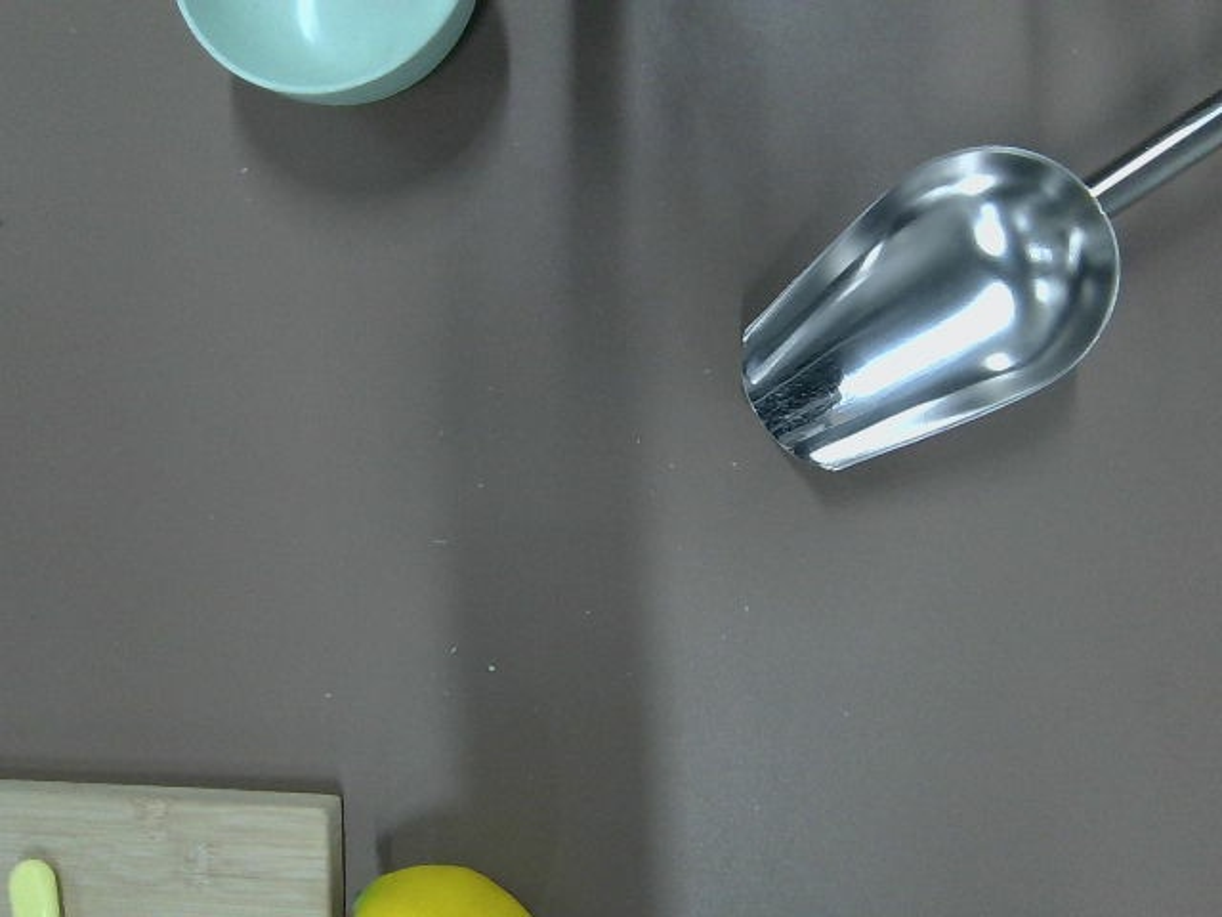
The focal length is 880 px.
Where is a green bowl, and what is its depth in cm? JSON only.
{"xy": [329, 52], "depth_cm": 40.7}
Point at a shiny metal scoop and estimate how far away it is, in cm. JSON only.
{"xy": [969, 287], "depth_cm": 34.9}
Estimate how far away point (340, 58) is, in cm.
40.6
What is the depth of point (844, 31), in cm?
38.5
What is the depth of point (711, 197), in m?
0.39
